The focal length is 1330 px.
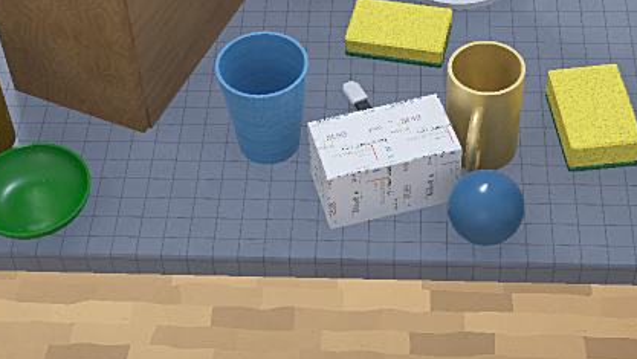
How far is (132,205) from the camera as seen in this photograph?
48.46 inches

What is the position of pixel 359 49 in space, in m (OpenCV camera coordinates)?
(0.041, -0.130, 1.334)

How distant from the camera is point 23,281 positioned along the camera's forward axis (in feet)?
6.925

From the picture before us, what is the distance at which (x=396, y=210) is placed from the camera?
1207 mm

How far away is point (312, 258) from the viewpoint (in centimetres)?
118.4

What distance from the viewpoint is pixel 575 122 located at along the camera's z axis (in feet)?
4.031

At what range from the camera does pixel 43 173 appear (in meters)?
1.252

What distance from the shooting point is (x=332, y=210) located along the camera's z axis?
3.881ft

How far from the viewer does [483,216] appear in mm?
1139

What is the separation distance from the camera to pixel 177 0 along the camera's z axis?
49.58 inches

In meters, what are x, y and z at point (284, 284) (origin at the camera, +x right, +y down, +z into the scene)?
(-0.053, 0.165, 2.088)
